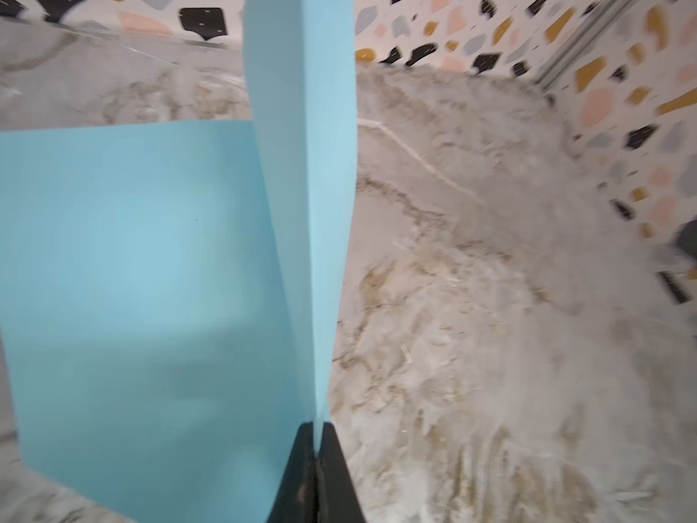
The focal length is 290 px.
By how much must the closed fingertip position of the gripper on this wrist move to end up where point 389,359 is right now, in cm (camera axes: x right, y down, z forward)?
(4.8, 3.3, 19.3)

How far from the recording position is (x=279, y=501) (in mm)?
61

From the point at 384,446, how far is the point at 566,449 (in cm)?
20.9

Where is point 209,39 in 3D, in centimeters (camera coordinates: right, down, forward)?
(-18.8, -27.7, 38.9)

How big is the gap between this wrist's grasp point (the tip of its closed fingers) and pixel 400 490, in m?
0.200

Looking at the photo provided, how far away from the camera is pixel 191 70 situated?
33.5 cm

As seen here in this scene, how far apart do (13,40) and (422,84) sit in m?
0.505

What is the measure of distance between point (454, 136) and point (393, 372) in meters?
0.352

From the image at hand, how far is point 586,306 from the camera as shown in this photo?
425mm

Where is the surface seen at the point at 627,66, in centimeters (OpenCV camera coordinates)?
(48.2, -31.5, 58.3)

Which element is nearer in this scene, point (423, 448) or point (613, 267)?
point (423, 448)

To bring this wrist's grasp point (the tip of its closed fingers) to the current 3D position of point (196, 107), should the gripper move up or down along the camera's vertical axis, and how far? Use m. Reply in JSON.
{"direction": "up", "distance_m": 0.214}

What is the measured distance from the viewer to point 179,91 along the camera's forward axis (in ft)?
1.038

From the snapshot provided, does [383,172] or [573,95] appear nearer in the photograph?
[383,172]

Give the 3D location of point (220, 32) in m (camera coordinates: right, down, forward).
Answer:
(-0.172, -0.284, 0.389)

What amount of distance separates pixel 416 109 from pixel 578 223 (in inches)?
11.83

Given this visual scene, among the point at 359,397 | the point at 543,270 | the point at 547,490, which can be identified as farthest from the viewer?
the point at 543,270

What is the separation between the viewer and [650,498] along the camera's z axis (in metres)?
0.337

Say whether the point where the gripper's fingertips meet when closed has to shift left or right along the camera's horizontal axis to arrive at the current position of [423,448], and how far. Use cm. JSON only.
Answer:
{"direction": "right", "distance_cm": 7.6}

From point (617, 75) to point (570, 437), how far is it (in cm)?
60.6

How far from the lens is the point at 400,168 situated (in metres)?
0.397

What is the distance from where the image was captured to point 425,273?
1.125 feet

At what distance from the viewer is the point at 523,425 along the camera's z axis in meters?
0.312

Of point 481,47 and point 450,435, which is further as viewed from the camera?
point 481,47

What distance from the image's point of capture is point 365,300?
0.300m

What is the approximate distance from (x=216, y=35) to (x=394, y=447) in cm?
50.2

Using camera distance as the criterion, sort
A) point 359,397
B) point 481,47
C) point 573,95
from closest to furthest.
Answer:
point 359,397
point 481,47
point 573,95
